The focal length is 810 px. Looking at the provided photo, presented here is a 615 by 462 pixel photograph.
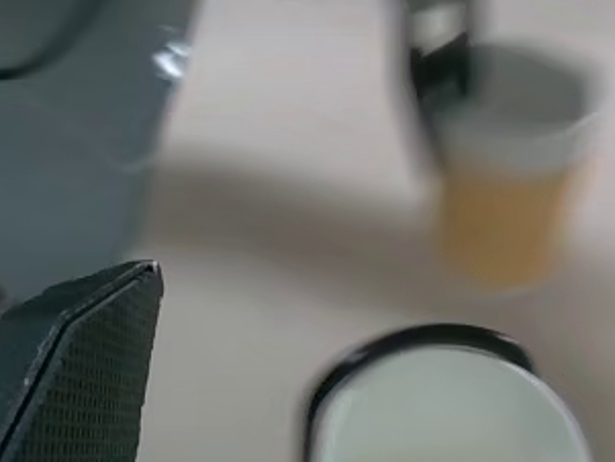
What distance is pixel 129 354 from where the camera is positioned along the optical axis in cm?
9.2

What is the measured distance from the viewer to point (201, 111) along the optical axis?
476 mm

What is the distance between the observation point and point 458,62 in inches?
12.07

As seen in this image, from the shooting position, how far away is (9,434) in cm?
6.5

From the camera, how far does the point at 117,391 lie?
87mm

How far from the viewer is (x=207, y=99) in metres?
0.48

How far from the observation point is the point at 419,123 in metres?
0.32

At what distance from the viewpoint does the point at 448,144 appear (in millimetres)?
310
